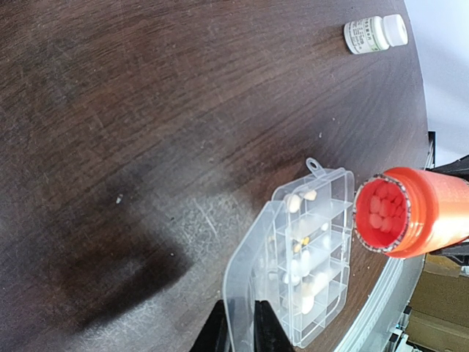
Q: Starting from the small white bottle @ (375, 33), which way in the image do you go to reach the orange bottle @ (412, 212): up or down? Return JSON.
A: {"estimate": "down"}
Q: Which way does the orange bottle @ (412, 212) need to move, left or right, to be horizontally centred in the photo? Return JSON.
A: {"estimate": "left"}
Q: Relative to the small white bottle @ (375, 33), is the orange bottle @ (412, 212) farther from or closer to the camera? Return JSON.
A: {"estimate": "closer"}
Q: To widen the gripper's gap from the small white bottle @ (375, 33), is a move to the left or to the right needed? Return JSON.
A: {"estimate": "left"}
